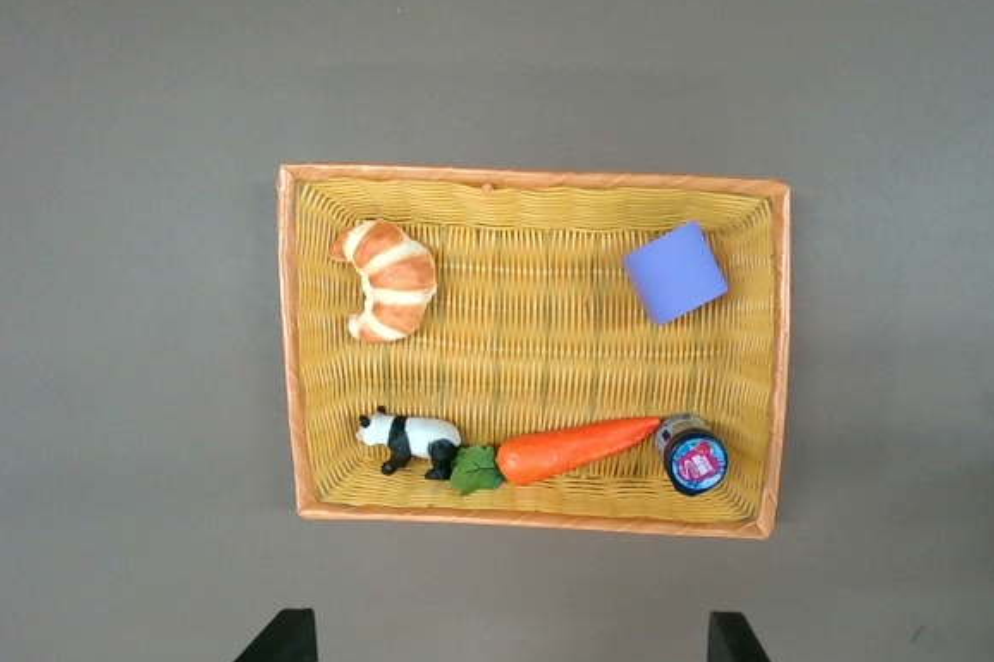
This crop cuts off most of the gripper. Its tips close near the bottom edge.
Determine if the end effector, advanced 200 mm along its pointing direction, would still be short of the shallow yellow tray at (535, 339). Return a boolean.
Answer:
true
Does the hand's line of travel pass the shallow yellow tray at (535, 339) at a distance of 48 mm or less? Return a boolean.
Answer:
false
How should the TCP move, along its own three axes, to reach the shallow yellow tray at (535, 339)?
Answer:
7 mm to the left, 77 mm up, 428 mm forward
